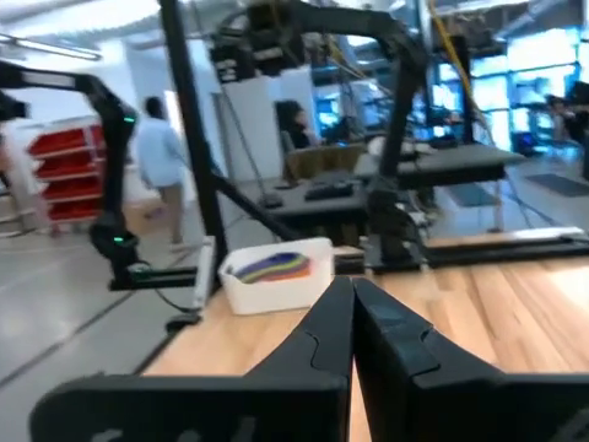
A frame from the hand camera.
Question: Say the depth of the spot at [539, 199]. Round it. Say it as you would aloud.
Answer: Thirteen feet

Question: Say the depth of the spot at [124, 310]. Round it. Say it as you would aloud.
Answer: Ten feet

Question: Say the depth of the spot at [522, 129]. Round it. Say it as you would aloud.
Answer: Sixteen feet

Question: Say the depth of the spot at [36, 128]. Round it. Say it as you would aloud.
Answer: Seventeen feet

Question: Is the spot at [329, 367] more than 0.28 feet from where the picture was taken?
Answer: No

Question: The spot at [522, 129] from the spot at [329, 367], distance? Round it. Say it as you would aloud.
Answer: Nineteen feet

